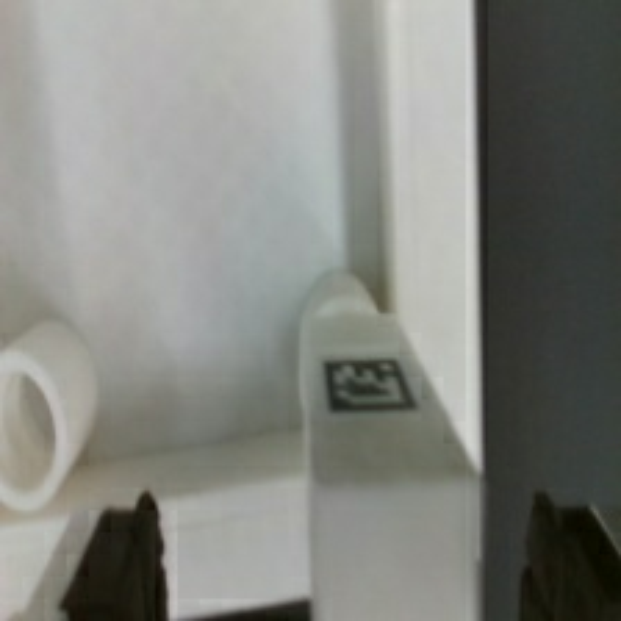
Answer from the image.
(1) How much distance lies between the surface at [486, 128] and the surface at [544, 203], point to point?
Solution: That's roughly 0.030 m.
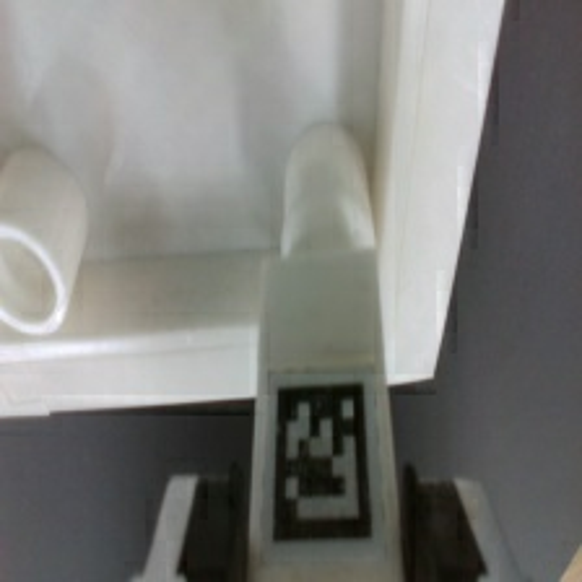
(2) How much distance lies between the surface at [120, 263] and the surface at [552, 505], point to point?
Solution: That's roughly 0.300 m.
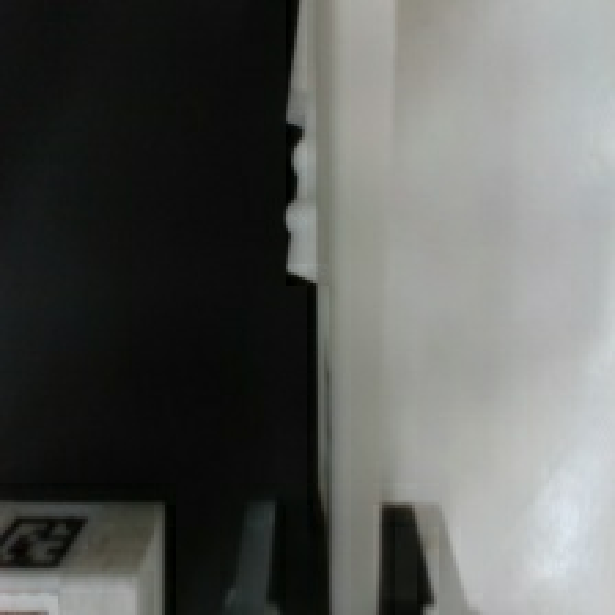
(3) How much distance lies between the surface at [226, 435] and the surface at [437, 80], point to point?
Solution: That's roughly 0.086 m.
